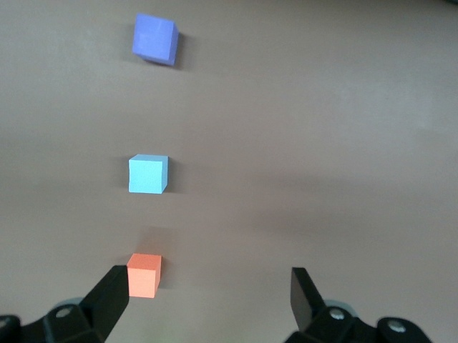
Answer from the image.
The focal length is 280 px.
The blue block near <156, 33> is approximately 7.1 cm in width.
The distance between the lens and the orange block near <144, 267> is 54.7 cm.
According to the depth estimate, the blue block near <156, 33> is 44.2 cm from the camera.
